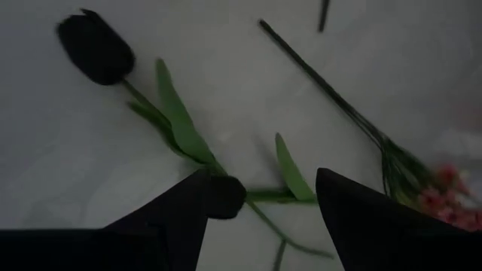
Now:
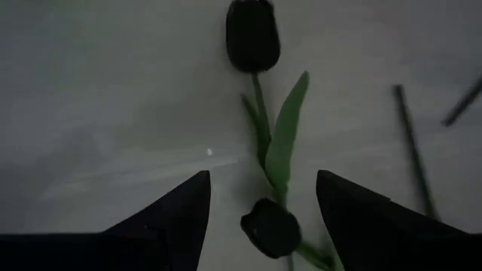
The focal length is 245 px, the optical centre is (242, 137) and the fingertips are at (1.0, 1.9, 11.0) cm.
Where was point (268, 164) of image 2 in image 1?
[183, 148]
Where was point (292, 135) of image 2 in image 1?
[184, 111]
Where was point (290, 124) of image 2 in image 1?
[175, 103]
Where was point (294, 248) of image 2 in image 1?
[244, 200]
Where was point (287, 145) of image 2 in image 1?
[185, 124]
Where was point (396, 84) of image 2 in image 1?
[258, 19]
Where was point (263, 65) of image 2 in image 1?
[123, 69]
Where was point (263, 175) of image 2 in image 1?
[191, 159]
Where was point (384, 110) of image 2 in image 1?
[260, 46]
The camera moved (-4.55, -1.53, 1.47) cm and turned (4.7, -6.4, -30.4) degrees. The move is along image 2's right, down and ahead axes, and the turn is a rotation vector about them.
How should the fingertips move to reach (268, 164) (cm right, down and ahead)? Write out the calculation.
Same point in image 1: (183, 148)
Lens distortion: small
With the camera's turn undone = (183, 148) rotated by (-4.7, 6.4, 30.4) degrees = (207, 143)
Shift in x = 207 - 268 = -61 px
Pixels from centre = 207 - 242 = -35 px
Depth = (focal length * move right - pixels from centre * move ahead) / shift = (245 * (-4.55) - (-35) * 1.47) / (-61) = (-1114.75 - (-51.45)) / (-61) = -1063.3 / (-61) = 17.4 cm
Right of the camera = (x - centre x) * depth / focal length = (268 - 242) * 17.4 / 245 = 1.8 cm
Down from the camera = (y - centre y) * depth / focal length = (164 - 137) * 17.4 / 245 = 1.9 cm
From the fingertips = (right, down, depth) - fingertips = (1.8, 1.9, 17.4) - (1.0, 1.9, 11.0) = (0.8, 0.0, 6.4) cm
Between the fingers? no
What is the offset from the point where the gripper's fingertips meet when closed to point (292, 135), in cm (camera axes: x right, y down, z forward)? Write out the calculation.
Same point in image 1: (184, 111)
Lens distortion: small
With the camera's turn undone = (184, 111) rotated by (-4.7, 6.4, 30.4) degrees = (227, 112)
Shift in x = 227 - 292 = -65 px
Pixels from centre = 227 - 242 = -15 px
Depth = (focal length * move right - pixels from centre * move ahead) / shift = (245 * (-4.55) - (-15) * 1.47) / (-65) = (-1114.75 - (-22.05)) / (-65) = -1092.7 / (-65) = 16.8 cm
Right of the camera = (x - centre x) * depth / focal length = (292 - 242) * 16.8 / 245 = 3.4 cm
Down from the camera = (y - centre y) * depth / focal length = (135 - 137) * 16.8 / 245 = -0.1 cm
From the fingertips = (right, down, depth) - fingertips = (3.4, -0.1, 16.8) - (1.0, 1.9, 11.0) = (2.4, -2.0, 5.8) cm
Between the fingers? no
